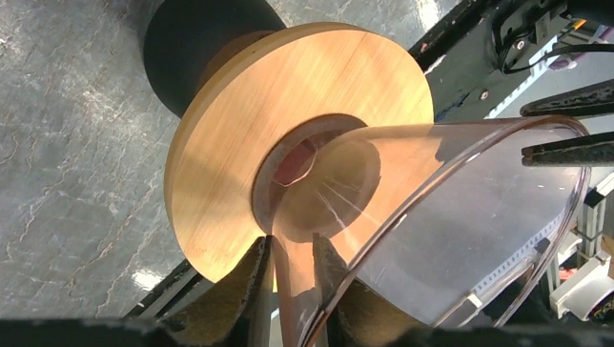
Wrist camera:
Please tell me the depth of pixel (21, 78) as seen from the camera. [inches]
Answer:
8.7 in
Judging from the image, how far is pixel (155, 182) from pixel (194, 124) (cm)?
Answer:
18.7 cm
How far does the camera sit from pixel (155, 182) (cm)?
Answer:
29.8 cm
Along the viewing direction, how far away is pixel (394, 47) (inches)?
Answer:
5.9 in
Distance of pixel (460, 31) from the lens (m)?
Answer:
0.374 m
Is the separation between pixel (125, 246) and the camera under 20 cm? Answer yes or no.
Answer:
No
